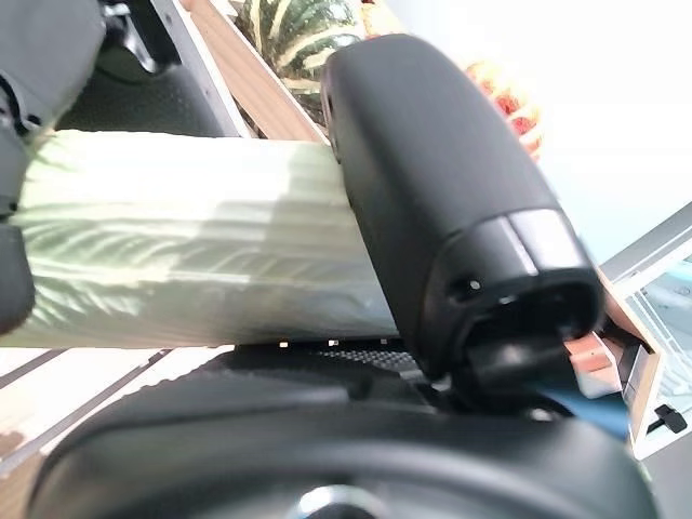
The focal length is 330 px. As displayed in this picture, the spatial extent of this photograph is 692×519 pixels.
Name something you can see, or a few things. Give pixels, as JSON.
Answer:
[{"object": "ribbed stalk", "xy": [184, 249]}]

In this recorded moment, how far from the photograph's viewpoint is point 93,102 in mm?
151

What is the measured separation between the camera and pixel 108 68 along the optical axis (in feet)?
0.458

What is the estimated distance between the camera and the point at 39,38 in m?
0.096

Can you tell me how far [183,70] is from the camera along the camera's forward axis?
14.6 cm

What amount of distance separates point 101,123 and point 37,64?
0.068m

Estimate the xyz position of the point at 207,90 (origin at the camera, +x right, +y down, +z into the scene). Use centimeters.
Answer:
(-6.5, -7.8, 15.7)

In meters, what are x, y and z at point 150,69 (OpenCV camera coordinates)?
(-0.084, -0.080, 0.143)

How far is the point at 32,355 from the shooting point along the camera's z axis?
1.123ft

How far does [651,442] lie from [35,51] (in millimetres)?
1484

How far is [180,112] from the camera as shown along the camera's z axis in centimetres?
15.5

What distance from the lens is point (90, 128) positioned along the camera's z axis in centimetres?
15.9

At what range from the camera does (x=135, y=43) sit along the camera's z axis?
13.8 centimetres

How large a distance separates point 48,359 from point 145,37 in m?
0.376
